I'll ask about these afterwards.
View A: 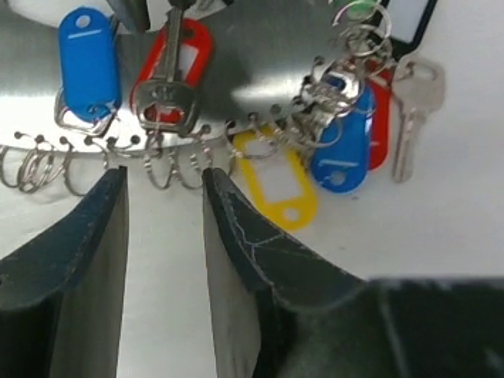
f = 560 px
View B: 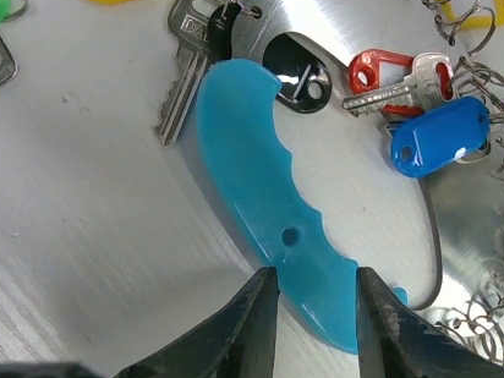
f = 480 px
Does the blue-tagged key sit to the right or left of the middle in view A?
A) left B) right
B) right
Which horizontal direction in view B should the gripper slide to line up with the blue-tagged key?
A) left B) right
B) right
